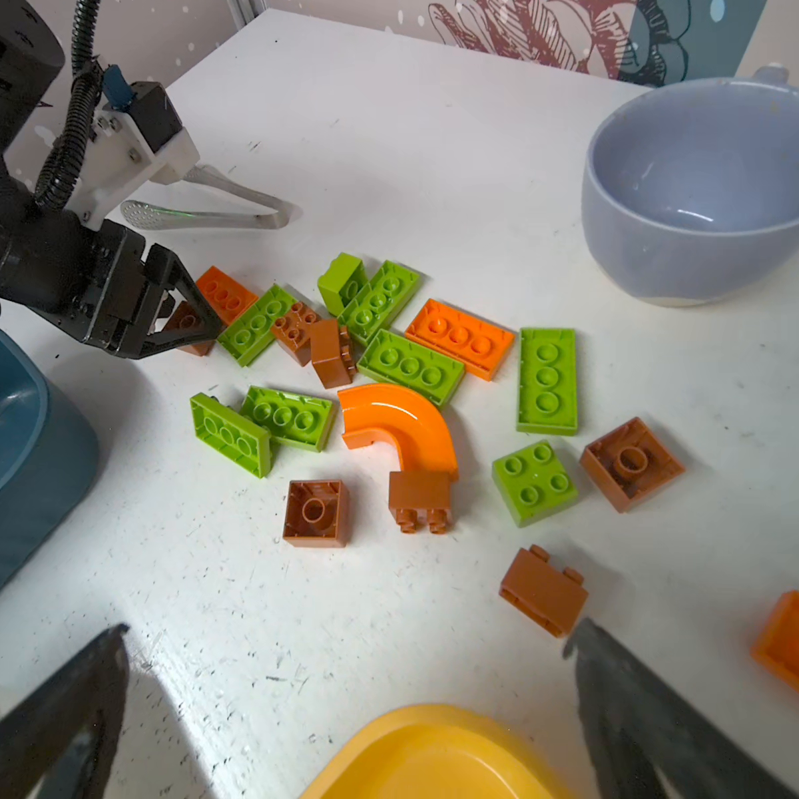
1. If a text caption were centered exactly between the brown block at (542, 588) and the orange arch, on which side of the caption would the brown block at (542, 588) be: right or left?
Right.
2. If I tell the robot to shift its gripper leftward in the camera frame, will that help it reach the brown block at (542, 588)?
No.
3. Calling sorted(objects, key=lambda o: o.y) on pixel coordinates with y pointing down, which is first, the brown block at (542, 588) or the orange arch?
The orange arch.
